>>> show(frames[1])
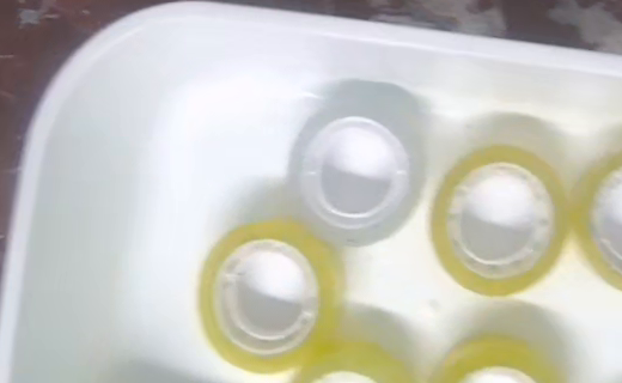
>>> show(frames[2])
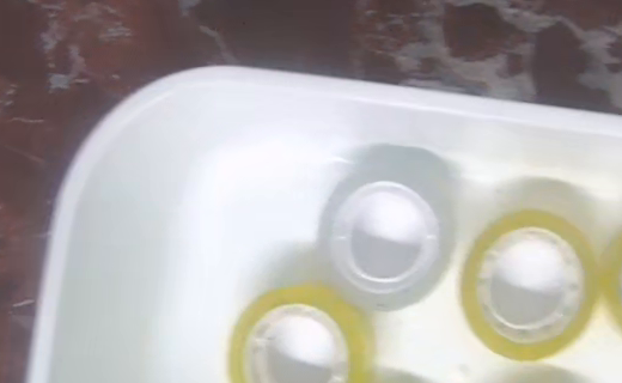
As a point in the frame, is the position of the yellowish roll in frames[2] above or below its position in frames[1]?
Below.
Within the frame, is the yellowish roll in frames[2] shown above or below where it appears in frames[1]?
Below.
